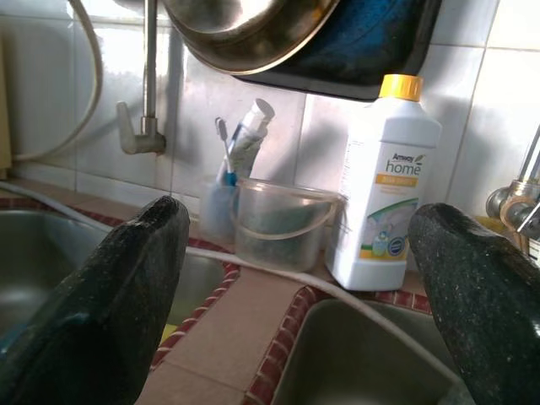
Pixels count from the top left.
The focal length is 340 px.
Along the camera's viewing axis, the white bottle at pixel (392, 141) is 12.6 inches out.
Relative to the camera, the steel bowl sits at a depth of 14.6 inches.
The true width of the white bottle at pixel (392, 141) is 3.3 inches.
Lengthwise, the white bottle at pixel (392, 141) comes in at around 8.8 inches.
